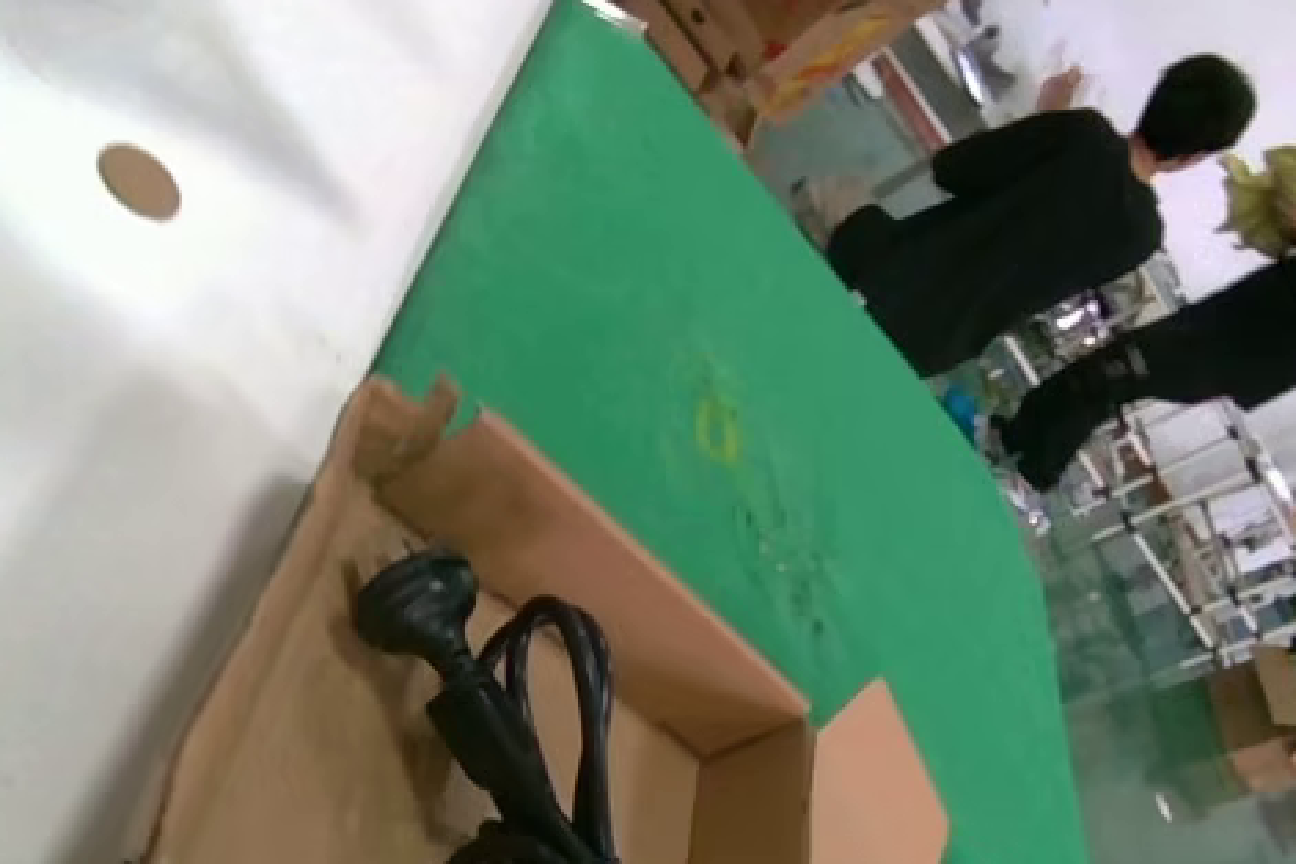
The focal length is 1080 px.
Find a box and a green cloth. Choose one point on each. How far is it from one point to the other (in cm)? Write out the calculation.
Box: at (1275, 744), depth ≈ 482.2 cm
Green cloth: at (620, 295), depth ≈ 54.2 cm
Difference in the image plane ≈ 288.4 cm
Depth difference = 482.2 - 54.2 = 428.0 cm
Total distance = sqrt(difference in the image plane^2 + depth difference^2) = sqrt(288.4^2 + 428.0^2) = 516.1 cm
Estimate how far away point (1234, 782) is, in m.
4.660
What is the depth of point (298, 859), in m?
0.279
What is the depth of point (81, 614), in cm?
26.7
